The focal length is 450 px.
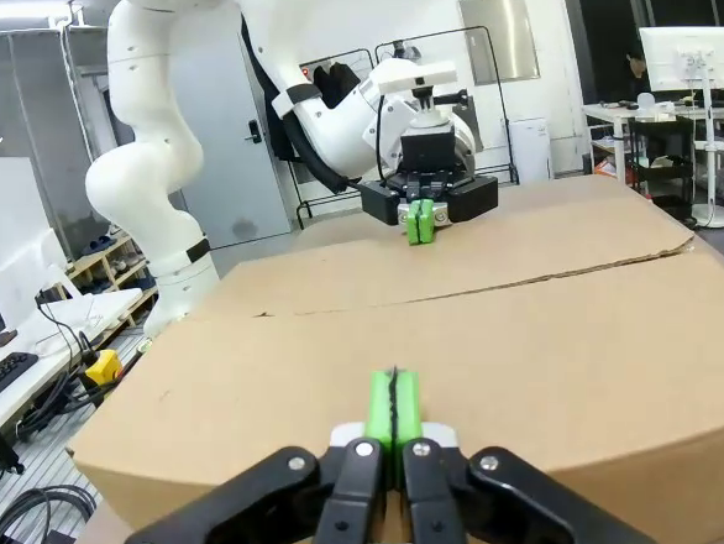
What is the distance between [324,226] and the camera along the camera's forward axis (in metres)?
0.83

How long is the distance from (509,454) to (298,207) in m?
4.17

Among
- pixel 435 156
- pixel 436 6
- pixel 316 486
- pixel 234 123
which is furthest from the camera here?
pixel 234 123

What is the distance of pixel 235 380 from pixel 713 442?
0.661ft

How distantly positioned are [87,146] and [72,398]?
3163 mm

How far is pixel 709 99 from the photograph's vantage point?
188.9cm

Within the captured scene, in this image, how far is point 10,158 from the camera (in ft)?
2.92

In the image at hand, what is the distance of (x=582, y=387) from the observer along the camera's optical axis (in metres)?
0.14

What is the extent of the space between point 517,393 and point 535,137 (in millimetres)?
3725

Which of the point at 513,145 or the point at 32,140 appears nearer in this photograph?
the point at 32,140

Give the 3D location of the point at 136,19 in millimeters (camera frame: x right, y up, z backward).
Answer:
(-335, 374, -517)

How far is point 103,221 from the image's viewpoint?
3185 mm

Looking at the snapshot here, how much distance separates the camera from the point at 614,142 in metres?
2.39

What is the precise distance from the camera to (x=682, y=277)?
0.598 ft

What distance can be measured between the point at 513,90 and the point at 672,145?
1584 millimetres

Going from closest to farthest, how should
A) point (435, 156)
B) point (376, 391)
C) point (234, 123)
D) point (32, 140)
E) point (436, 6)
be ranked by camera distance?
1. point (376, 391)
2. point (435, 156)
3. point (32, 140)
4. point (436, 6)
5. point (234, 123)

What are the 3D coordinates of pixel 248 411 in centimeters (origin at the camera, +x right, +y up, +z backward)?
(-4.8, -5.8, -17.5)

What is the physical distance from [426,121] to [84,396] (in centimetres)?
71.1

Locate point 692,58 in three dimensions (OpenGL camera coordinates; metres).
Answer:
(1.977, 1.288, -1.881)

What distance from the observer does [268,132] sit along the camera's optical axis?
3.69 m

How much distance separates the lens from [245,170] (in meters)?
3.78

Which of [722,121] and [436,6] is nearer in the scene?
[722,121]
